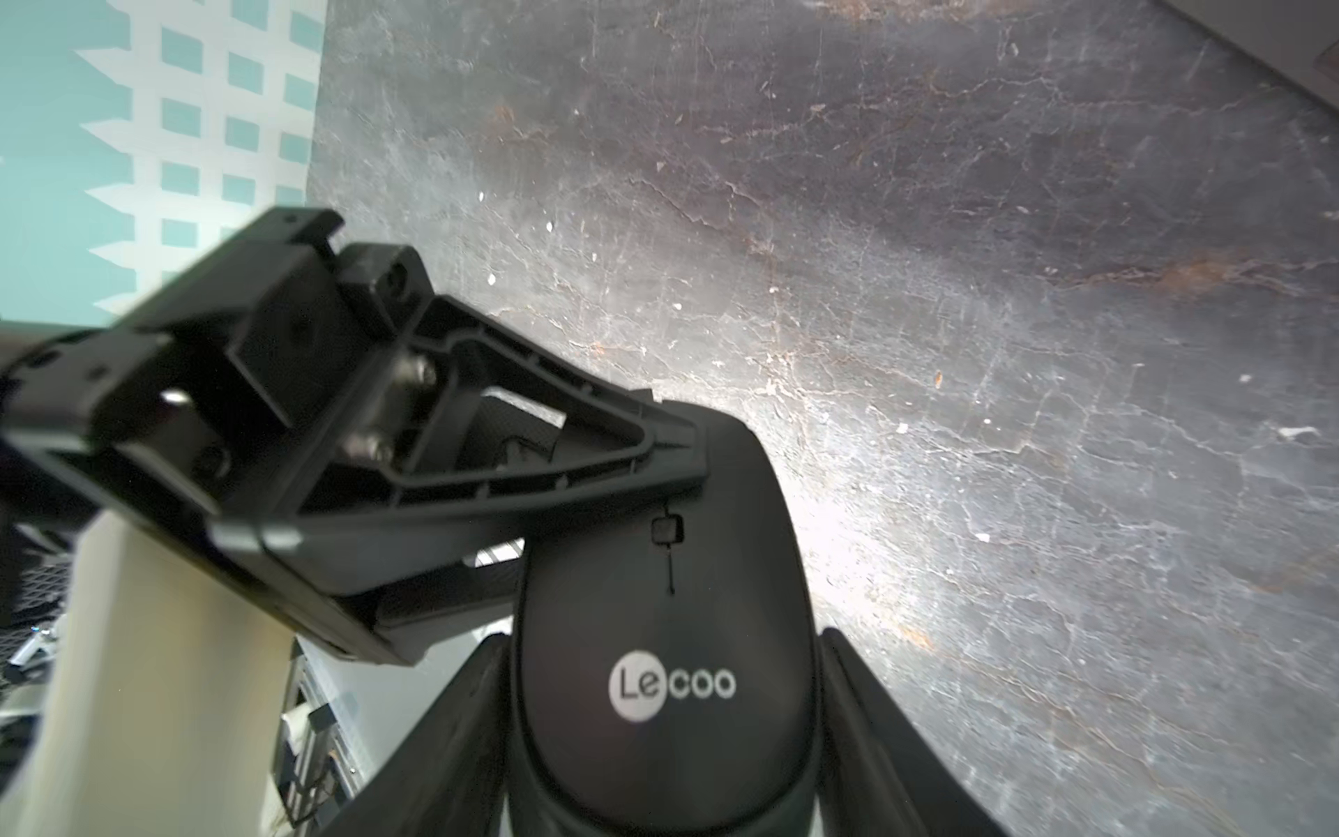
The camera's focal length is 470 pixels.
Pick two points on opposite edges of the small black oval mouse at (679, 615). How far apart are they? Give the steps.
Physical size: about 5.5 cm
Edges: (516, 627), (810, 607)
Size in the image = sqrt((810 - 516)^2 + (627 - 607)^2) = 295 px
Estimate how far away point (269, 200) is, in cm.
57.9
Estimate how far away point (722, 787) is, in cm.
7.2
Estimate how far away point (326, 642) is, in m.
0.11
